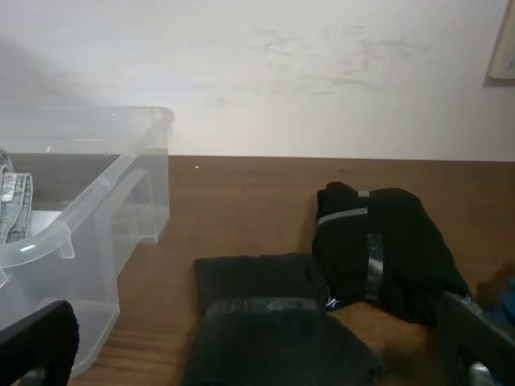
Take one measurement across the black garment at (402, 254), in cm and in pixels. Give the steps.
Actual size ≈ 12.4 cm
Edge pixels: (313, 246), (453, 260)
Apparent size = sqrt((453 - 313)^2 + (260 - 246)^2) = 141 px
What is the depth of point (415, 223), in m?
0.35
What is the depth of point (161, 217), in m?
0.43
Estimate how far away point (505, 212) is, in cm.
46.0
